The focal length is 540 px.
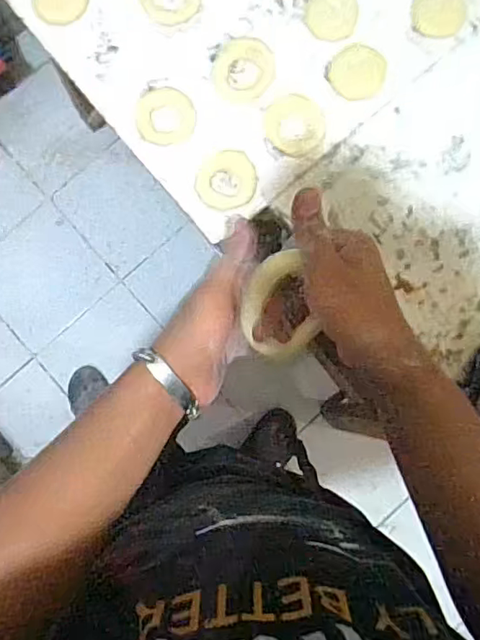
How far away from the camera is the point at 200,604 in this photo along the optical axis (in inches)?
10.96

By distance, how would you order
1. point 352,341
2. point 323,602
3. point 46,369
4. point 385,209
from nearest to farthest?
1. point 323,602
2. point 352,341
3. point 385,209
4. point 46,369

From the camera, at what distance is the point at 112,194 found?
1.461 metres

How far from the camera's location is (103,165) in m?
1.465

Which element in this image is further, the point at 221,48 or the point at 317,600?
the point at 221,48

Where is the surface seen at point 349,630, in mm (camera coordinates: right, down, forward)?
(50, 144, 256)

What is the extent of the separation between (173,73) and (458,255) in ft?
1.328

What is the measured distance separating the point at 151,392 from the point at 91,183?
48.33 inches

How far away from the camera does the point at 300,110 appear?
26.05 inches

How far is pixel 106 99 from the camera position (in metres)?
0.653

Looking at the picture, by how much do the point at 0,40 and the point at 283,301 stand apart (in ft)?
4.259

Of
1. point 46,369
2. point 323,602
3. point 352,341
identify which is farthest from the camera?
point 46,369

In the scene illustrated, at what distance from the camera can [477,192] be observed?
67.0 centimetres

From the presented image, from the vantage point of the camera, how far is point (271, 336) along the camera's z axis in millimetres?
417

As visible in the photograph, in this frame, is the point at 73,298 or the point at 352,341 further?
the point at 73,298

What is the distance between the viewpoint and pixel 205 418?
141.9 centimetres

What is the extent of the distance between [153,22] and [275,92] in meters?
0.176

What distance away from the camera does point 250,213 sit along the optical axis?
0.636 m

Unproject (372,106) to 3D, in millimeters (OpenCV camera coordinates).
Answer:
(158, -259, 675)

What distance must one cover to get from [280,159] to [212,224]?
115 millimetres

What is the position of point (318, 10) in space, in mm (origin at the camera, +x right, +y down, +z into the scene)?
(95, -380, 680)

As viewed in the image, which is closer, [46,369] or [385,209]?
[385,209]

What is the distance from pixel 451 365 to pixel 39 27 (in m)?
0.633
